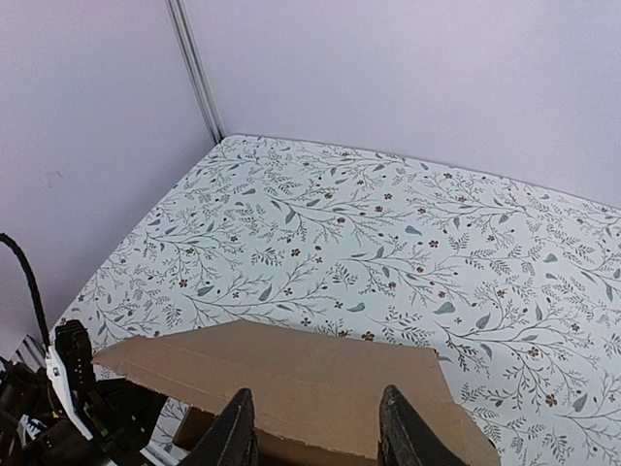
[request] How far from the camera would you say the surface at (x=339, y=86) is?
[reply] Roughly 66.4cm from the viewpoint.
[request] How far is the surface at (x=210, y=65) from where the picture was taken?
[reply] Depth: 75.8cm.
[request] What depth would a depth sensor at the camera report for the surface at (x=444, y=110)?
[reply] Close to 59.2cm.
[request] Find the depth of the surface at (x=297, y=173).
[reply] Approximately 72.2cm.
[request] From this vantage point, how far off is the surface at (x=215, y=184)?
[reply] Somewhere near 74.4cm.
[request] Quick one: depth of the surface at (x=181, y=210)?
[reply] That's 69.8cm.
